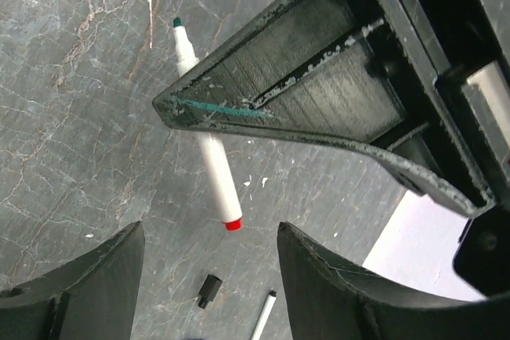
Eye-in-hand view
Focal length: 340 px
Q1. With image rows numbered from the top starting at zero, is the row number of the pen at <269, 302> larger than that of the red cap at <233, 225>?
A1. yes

Q2. First claim: the pen at <269, 302> is closer to the camera than the red cap at <233, 225>. Second claim: the red cap at <233, 225> is closer to the camera than the pen at <269, 302>. Which should be accepted, the first claim or the second claim?
A2. the second claim

Q3. Suppose the lens is sharp at the distance of the red cap at <233, 225>. Is the pen at <269, 302> blurry from being in front of the focus or behind the focus?
A3. behind the focus

